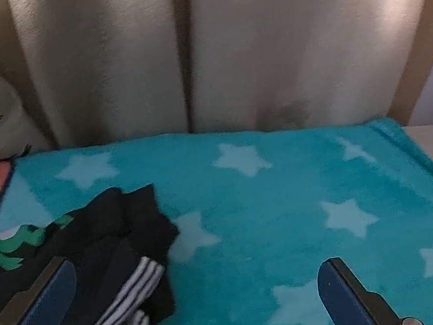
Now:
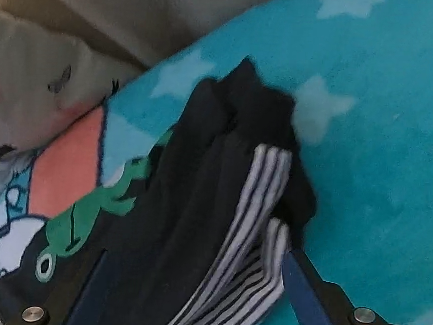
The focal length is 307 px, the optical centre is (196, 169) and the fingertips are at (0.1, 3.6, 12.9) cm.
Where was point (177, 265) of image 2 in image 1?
[62, 324]
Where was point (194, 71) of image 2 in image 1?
[99, 171]
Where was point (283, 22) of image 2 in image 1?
[184, 158]
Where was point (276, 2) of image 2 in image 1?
[185, 138]
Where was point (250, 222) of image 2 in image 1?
[124, 308]
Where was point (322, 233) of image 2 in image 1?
out of view
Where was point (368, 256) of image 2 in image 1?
out of view
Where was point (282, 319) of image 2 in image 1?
out of view
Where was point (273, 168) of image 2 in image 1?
[150, 275]
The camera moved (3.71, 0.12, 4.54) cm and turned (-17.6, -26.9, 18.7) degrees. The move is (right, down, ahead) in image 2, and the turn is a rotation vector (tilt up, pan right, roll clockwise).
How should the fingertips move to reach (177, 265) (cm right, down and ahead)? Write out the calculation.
Match in image 1: (62, 324)
Lens distortion: too large to triangulate
Estimated depth ~ 14.3 cm
Right of the camera = (x - centre x) * depth / focal length = (177 - 196) * 14.3 / 307 = -0.9 cm
Down from the camera = (y - centre y) * depth / focal length = (265 - 169) * 14.3 / 307 = 4.5 cm
From the fingertips = (right, down, depth) - fingertips = (-0.9, 4.5, 14.3) - (0.1, 3.6, 12.9) = (-1.0, 0.9, 1.4) cm
Would the fingertips close on that exact spot? maybe
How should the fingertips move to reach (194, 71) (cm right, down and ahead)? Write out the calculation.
Match in image 1: (99, 171)
Lens distortion: too large to triangulate
Estimated depth ~ 26.7 cm
Right of the camera ~ -0.2 cm
Down from the camera ~ -8.8 cm
From the fingertips = (right, down, depth) - fingertips = (-0.2, -8.8, 26.7) - (0.1, 3.6, 12.9) = (-0.3, -12.4, 13.8) cm
Would the fingertips close on that exact spot? no
